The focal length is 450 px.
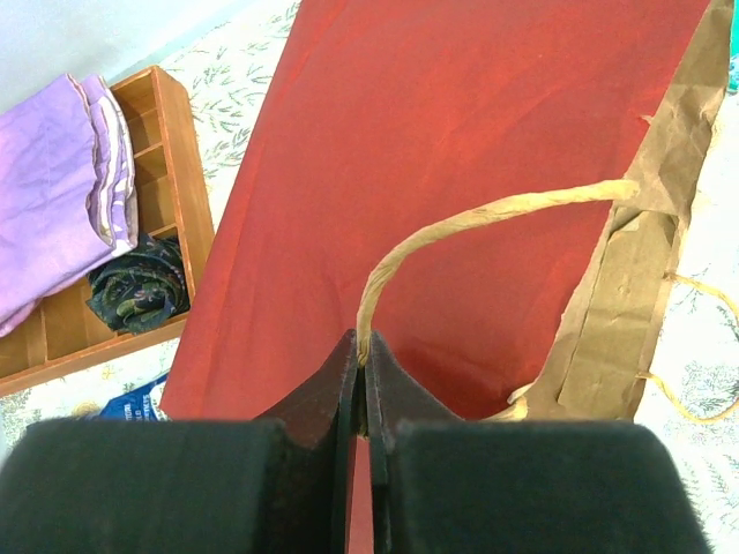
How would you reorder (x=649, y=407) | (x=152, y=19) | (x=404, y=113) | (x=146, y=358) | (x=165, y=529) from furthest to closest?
1. (x=152, y=19)
2. (x=146, y=358)
3. (x=649, y=407)
4. (x=404, y=113)
5. (x=165, y=529)

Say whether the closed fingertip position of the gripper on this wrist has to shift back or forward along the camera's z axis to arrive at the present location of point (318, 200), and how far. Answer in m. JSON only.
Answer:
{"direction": "forward", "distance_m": 0.052}

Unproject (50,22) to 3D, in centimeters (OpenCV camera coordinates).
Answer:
(-32.7, -26.5, 45.0)

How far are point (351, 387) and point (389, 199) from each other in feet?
0.35

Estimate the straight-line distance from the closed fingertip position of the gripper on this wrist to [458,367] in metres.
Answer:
0.04

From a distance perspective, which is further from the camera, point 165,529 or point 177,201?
point 177,201

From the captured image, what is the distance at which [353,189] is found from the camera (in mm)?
194

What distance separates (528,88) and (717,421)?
285 millimetres

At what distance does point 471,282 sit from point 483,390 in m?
0.04

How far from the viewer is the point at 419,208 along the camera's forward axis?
179 millimetres

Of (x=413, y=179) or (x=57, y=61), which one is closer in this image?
(x=413, y=179)

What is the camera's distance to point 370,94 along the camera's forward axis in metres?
0.20

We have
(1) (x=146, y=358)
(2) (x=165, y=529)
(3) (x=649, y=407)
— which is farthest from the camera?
(1) (x=146, y=358)

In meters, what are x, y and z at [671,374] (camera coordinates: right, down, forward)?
(0.215, 0.065, 0.319)

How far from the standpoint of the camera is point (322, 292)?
7.54 inches

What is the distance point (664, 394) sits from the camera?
319mm

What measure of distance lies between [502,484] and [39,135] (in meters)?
0.55

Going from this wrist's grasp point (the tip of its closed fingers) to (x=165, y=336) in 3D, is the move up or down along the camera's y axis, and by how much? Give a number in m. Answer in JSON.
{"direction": "down", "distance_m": 0.031}

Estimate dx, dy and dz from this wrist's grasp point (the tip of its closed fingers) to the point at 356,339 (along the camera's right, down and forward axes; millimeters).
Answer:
(-1, -2, -16)

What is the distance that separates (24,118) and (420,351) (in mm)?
493

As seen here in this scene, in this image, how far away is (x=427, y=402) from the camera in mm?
88

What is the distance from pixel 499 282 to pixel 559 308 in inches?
0.84

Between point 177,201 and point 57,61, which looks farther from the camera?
point 57,61

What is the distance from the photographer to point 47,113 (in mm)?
437

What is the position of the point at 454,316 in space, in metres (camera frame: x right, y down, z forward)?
(0.029, 0.012, 0.160)

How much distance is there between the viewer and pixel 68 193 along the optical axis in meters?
0.39

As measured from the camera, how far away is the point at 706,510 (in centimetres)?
30.2
